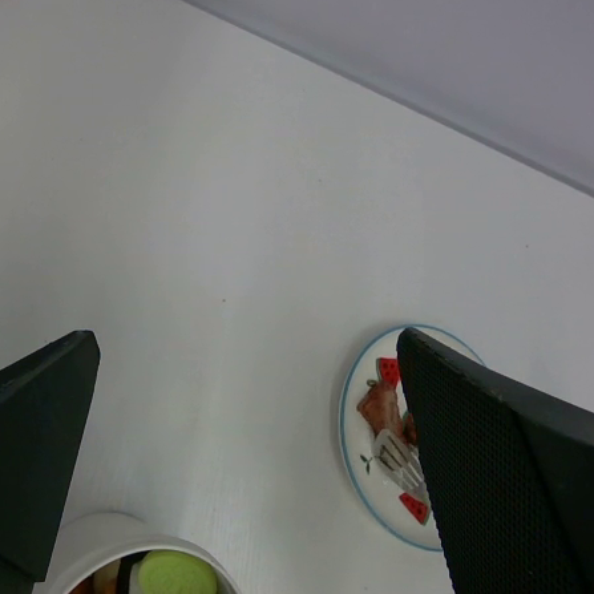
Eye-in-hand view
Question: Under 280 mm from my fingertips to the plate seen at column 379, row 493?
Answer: No.

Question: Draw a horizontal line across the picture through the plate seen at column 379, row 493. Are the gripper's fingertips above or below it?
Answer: Above.

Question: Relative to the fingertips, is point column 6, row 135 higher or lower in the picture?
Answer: Higher.

